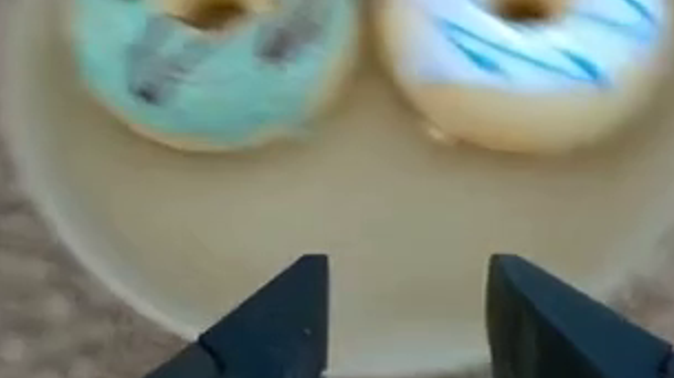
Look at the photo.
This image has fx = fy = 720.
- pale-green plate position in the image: (367, 259)
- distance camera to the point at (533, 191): 20 centimetres
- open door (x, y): can't see any open door
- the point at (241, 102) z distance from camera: 19 centimetres
